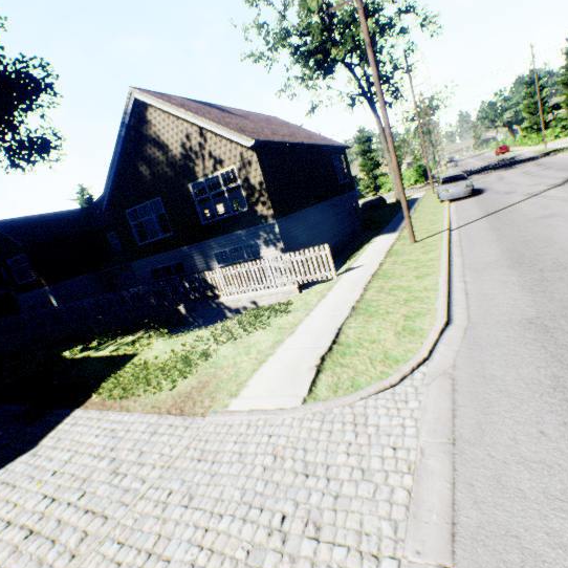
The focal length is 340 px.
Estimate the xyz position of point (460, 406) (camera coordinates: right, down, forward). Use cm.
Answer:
(220, 152, 432)

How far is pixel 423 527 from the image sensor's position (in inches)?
119

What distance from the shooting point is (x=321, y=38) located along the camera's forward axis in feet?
93.2

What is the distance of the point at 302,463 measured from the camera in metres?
4.09

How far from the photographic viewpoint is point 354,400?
493 centimetres

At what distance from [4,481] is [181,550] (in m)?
4.39

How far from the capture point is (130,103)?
1562 centimetres

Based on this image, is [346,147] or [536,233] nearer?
[536,233]

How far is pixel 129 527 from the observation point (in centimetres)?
394

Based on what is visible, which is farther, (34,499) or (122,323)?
(122,323)

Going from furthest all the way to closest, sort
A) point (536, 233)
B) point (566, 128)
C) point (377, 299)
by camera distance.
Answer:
1. point (566, 128)
2. point (536, 233)
3. point (377, 299)

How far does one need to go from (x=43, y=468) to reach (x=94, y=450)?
0.88m

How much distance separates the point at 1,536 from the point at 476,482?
19.3 ft

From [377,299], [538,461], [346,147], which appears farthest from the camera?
[346,147]

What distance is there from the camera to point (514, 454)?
3481 millimetres

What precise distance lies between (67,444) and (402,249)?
1169 centimetres

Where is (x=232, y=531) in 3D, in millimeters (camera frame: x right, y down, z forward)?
(-532, 2508, 3452)

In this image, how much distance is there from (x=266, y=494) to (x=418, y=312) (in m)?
4.79

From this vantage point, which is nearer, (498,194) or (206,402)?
(206,402)

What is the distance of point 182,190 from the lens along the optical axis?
16523 millimetres

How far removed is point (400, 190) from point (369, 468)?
11.3m

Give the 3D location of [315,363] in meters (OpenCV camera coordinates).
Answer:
(0.58, 1.46, 6.29)

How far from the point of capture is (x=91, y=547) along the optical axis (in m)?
3.81
